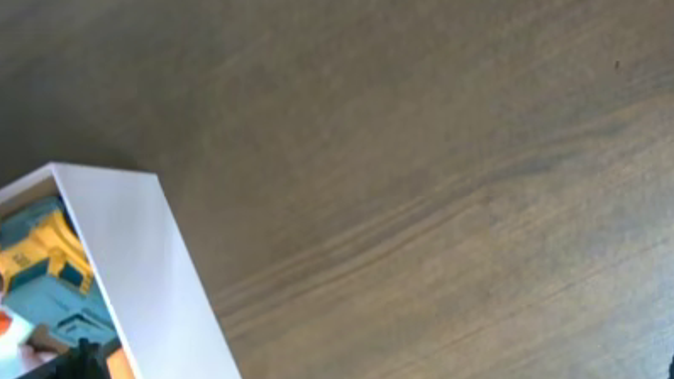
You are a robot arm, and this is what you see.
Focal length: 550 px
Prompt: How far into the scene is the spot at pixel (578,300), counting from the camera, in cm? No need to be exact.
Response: 34 centimeters

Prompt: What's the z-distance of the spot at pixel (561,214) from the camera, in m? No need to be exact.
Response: 0.35 meters

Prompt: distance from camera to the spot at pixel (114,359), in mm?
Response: 365 millimeters

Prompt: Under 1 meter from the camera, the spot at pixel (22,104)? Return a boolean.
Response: True

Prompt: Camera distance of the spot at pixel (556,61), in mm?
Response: 353 millimeters

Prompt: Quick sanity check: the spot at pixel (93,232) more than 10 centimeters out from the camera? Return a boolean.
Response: True

